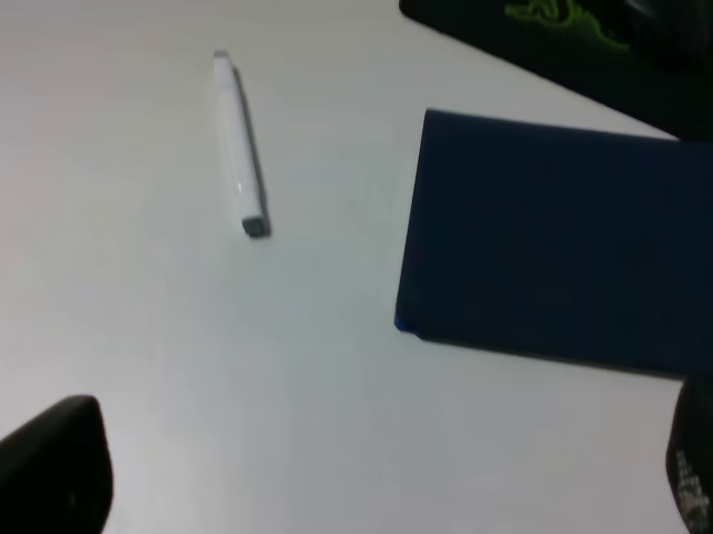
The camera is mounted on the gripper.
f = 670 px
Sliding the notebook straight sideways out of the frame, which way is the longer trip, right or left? left
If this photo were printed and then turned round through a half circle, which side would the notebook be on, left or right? left
